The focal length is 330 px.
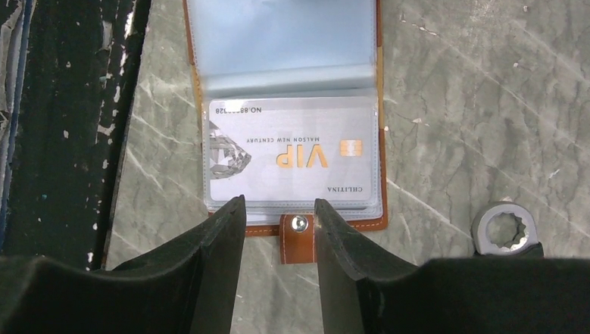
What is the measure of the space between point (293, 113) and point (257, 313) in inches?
4.95

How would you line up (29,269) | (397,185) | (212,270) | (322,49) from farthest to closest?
(397,185) → (322,49) → (212,270) → (29,269)

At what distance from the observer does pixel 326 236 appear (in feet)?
0.327

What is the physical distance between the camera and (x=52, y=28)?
18.8 cm

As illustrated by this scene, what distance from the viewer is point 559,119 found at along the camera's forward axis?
0.587 feet

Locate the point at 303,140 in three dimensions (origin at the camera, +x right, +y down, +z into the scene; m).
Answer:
(0.004, -0.014, 0.174)

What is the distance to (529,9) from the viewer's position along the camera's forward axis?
6.79 inches

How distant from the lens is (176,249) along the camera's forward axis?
87 mm

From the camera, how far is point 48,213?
20.3 centimetres

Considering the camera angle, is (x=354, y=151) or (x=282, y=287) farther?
(x=282, y=287)

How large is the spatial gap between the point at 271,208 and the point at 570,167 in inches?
6.57

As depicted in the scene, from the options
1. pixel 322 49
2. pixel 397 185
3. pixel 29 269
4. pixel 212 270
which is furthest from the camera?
pixel 397 185

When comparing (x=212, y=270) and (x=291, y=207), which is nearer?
(x=212, y=270)

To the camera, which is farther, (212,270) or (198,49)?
(198,49)

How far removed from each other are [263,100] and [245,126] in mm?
17

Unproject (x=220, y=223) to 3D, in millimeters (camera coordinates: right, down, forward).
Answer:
(-25, 18, 108)

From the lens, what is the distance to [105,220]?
0.671ft

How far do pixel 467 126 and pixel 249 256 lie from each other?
146 millimetres

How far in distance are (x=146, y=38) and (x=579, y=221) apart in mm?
268

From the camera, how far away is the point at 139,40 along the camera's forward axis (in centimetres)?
18.8

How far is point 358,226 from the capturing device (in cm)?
19.0

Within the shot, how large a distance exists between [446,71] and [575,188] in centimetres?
9.7

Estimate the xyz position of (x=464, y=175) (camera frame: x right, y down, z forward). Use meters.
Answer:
(0.096, 0.005, 0.186)
